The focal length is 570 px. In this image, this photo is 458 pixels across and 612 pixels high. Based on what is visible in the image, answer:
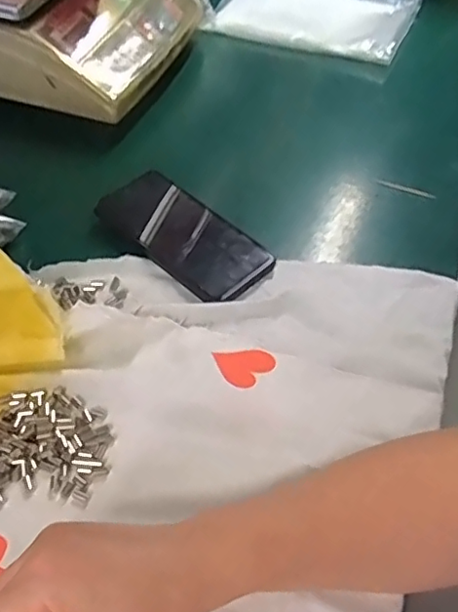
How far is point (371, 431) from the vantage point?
39.7 centimetres

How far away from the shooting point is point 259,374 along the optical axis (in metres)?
0.430

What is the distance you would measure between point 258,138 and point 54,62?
0.837 feet

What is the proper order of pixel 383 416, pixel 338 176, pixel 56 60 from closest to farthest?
pixel 383 416 < pixel 56 60 < pixel 338 176

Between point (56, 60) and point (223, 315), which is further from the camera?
point (56, 60)

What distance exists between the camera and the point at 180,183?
775mm

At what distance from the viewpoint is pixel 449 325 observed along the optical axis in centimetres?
47.7

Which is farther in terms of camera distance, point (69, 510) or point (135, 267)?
point (135, 267)

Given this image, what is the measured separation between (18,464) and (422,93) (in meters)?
0.661

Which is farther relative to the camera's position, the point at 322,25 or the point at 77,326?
the point at 322,25

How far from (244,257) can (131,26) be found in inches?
13.67

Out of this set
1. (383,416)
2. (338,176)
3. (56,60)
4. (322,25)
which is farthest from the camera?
(322,25)

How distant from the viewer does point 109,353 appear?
42.4 cm

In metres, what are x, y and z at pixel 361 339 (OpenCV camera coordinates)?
(0.104, 0.030, 0.460)

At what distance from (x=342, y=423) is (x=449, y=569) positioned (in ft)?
0.409

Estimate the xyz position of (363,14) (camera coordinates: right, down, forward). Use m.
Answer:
(0.174, -0.366, 0.842)

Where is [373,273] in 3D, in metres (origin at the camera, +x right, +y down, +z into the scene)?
(0.124, -0.022, 0.512)

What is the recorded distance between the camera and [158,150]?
2.519 ft

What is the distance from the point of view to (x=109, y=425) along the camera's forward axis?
396 millimetres

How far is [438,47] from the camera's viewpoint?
842mm

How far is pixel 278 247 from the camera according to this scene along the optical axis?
0.784 metres

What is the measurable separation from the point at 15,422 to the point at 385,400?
0.874 ft

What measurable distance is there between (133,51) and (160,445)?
1.549ft
